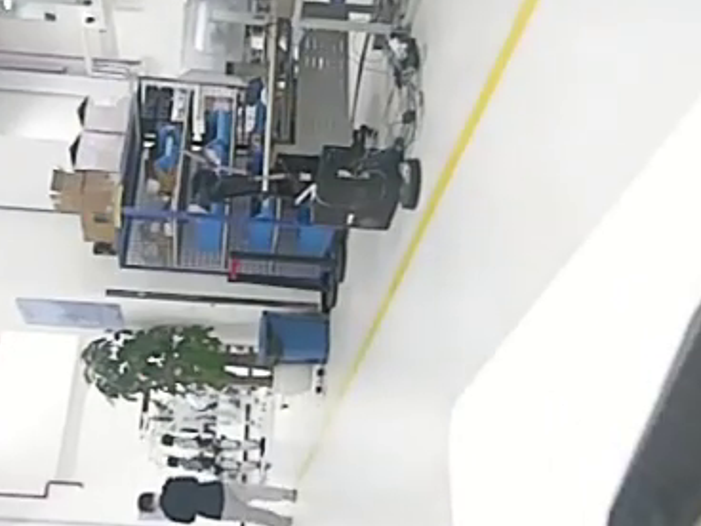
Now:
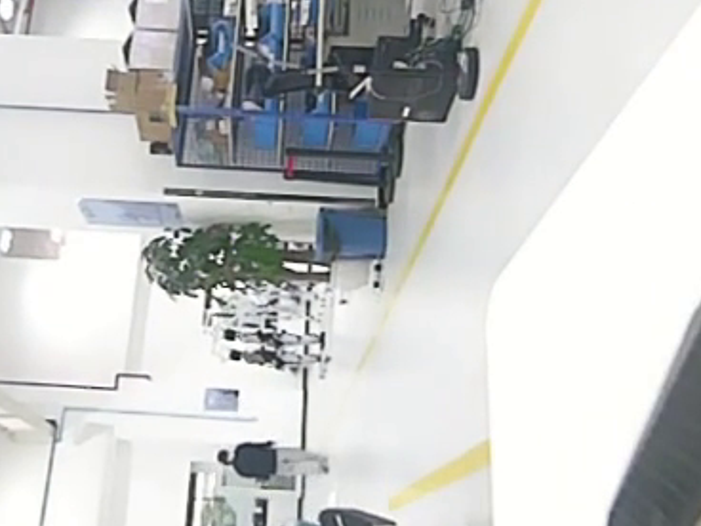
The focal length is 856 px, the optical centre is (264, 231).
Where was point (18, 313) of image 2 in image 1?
out of view
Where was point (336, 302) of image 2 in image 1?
[277, 406]
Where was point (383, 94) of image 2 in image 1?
[328, 201]
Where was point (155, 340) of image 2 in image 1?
[89, 446]
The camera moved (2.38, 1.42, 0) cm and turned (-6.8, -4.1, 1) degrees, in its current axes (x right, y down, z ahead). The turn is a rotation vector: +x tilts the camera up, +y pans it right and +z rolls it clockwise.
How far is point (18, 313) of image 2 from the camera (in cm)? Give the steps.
In image 1: out of view, so can't triangulate
Depth by eye ≈ 725.0 cm
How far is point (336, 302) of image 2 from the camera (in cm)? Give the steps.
In image 1: (277, 406)
Lens distortion: small
Without the rotation = (277, 406) rotated by (6.8, 4.1, -1) degrees = (340, 302)
Parallax in x = 340 − 336 = 4 px, too small to triangulate
Depth by eye ≈ 682.9 cm
